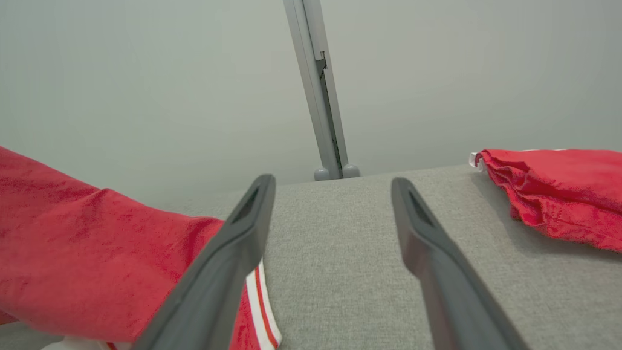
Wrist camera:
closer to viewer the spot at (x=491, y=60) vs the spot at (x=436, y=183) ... The spot at (x=436, y=183)
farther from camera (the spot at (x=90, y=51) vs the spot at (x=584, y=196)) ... The spot at (x=90, y=51)
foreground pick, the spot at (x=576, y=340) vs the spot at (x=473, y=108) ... The spot at (x=576, y=340)
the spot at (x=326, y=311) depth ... 21 centimeters
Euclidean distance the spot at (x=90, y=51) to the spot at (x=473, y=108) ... 83 centimeters
